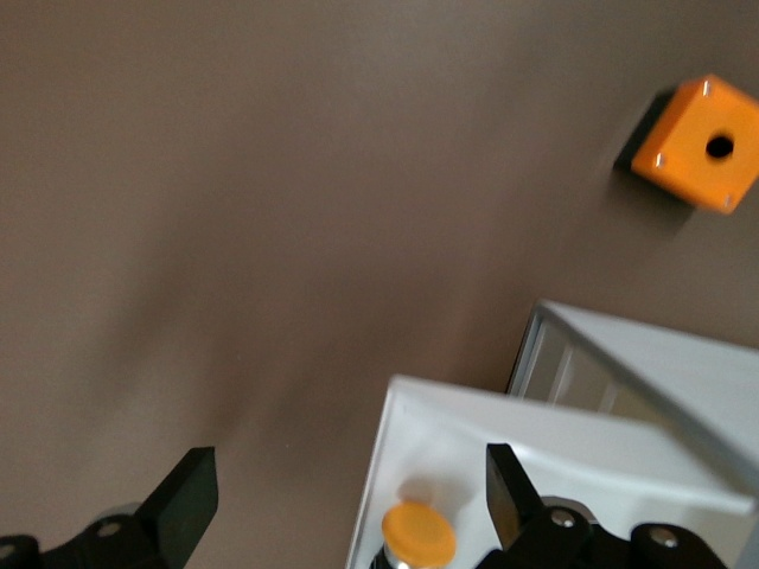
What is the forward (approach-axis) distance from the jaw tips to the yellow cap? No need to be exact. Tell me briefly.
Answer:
It's 5 cm.
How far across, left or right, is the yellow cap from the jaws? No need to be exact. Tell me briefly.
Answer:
3 cm right, roughly.
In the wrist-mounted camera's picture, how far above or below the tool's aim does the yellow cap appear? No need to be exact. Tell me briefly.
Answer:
I'd say 7 cm down.
